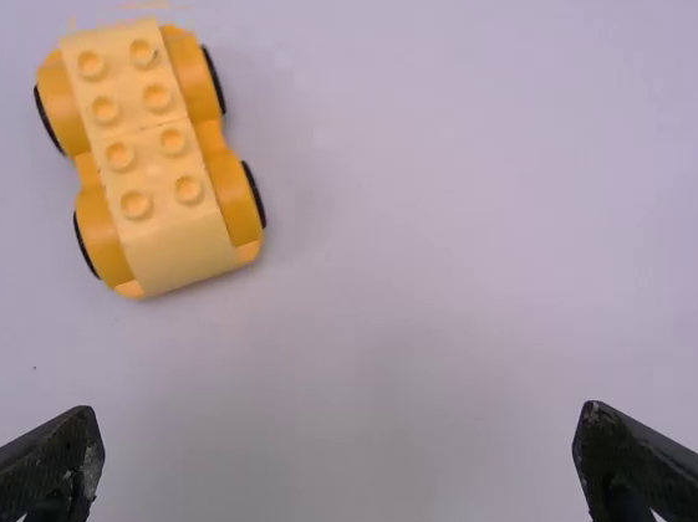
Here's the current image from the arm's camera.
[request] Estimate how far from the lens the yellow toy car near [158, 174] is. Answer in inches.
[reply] 5.9 inches.
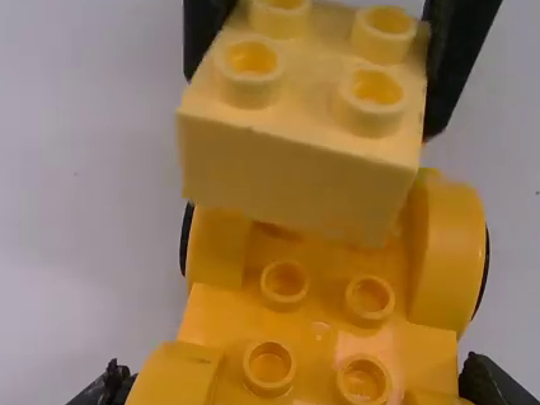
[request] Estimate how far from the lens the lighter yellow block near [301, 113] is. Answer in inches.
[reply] 2.7 inches.
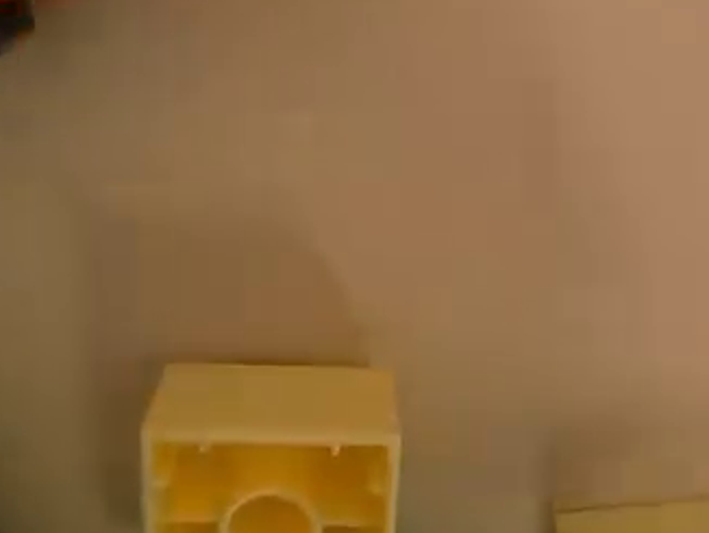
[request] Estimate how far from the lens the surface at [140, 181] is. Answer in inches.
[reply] 4.7 inches.
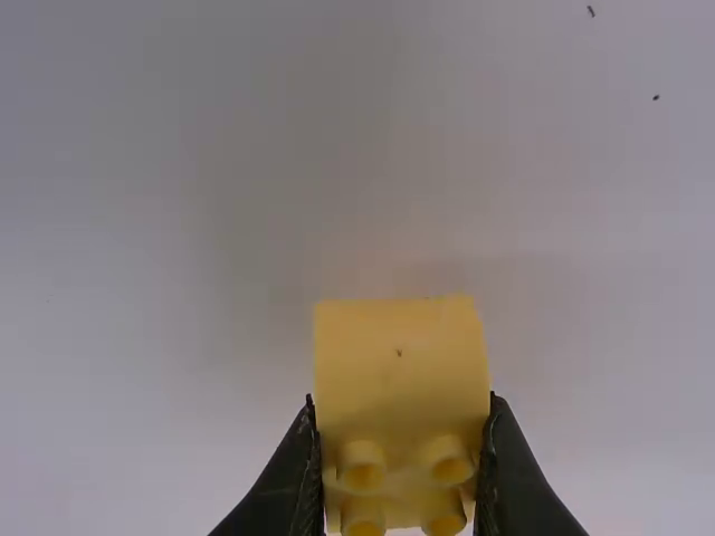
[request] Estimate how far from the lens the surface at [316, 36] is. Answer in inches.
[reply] 3.4 inches.
